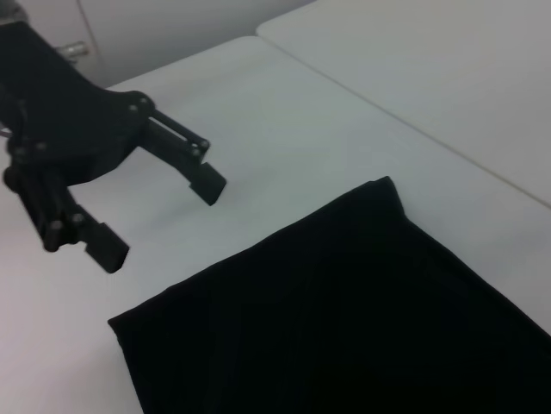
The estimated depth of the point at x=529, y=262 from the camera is 39 centimetres.
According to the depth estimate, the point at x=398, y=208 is 45 centimetres from the camera.
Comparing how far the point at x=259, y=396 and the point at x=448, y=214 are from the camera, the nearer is the point at x=259, y=396.
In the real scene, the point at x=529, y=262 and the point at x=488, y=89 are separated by 25 centimetres, point to point.
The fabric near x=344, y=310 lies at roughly 38 centimetres from the camera.
